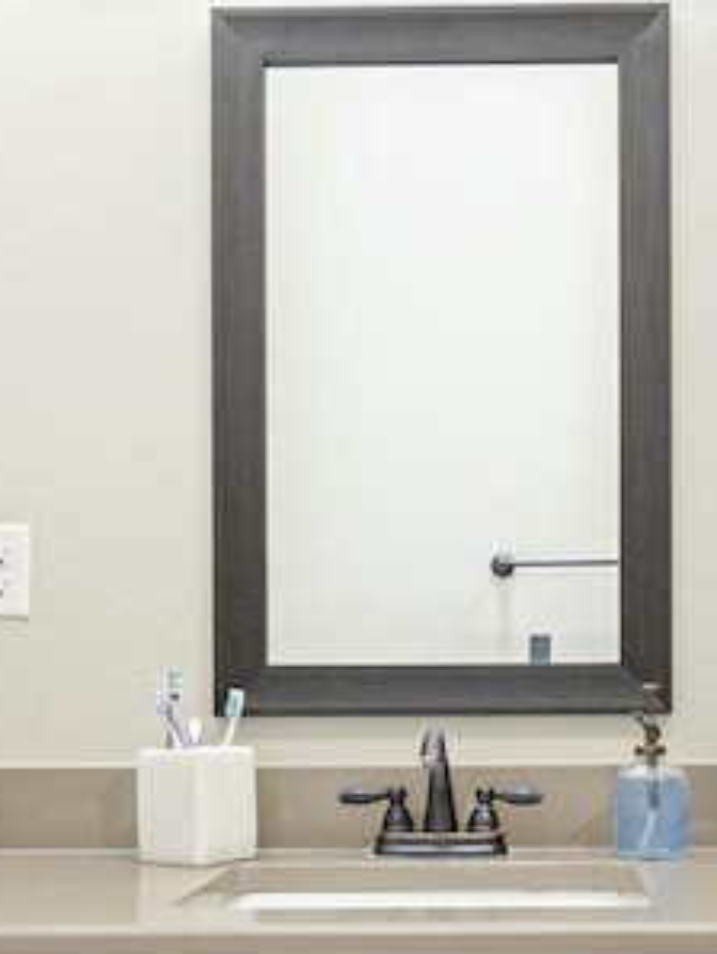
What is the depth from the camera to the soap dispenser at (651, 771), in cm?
186.0
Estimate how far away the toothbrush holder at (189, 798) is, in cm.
183.8
